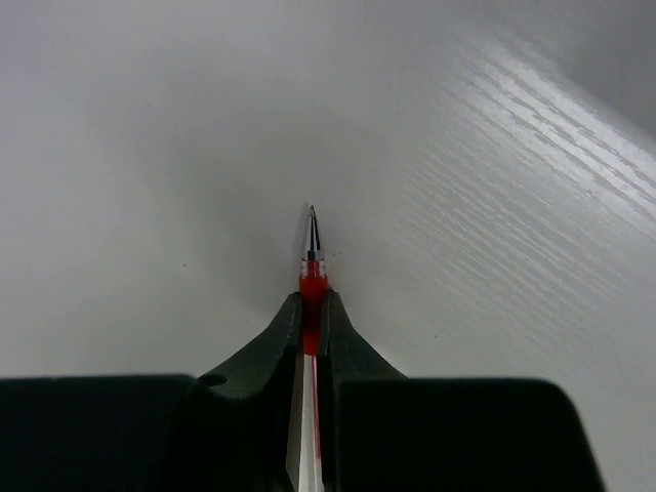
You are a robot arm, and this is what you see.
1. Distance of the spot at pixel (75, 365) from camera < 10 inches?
yep
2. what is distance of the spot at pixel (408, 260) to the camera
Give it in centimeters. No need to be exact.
about 14 centimeters
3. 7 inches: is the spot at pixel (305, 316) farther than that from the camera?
nope
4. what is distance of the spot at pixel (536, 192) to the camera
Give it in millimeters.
about 130 millimeters
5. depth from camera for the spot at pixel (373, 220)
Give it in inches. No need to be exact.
about 6 inches
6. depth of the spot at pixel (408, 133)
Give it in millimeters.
about 131 millimeters
